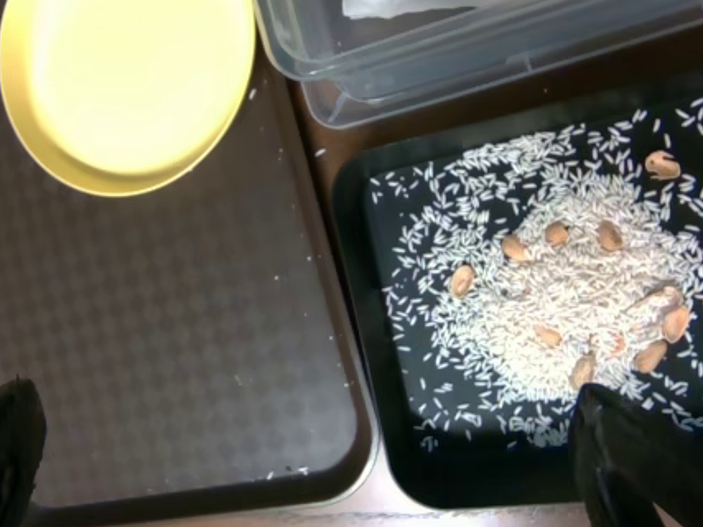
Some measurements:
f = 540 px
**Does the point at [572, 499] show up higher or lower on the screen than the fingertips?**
Lower

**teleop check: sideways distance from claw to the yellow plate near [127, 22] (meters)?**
Left by 0.115 meters

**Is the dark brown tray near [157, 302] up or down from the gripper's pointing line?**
Down

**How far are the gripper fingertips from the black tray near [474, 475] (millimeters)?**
241 millimeters

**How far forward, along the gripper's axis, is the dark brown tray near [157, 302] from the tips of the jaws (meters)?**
0.228 meters

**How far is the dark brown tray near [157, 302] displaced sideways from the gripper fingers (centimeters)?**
Left by 9.5 centimeters

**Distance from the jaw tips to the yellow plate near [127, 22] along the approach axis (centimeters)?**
30.2 centimeters

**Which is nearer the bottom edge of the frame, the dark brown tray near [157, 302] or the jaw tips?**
The jaw tips

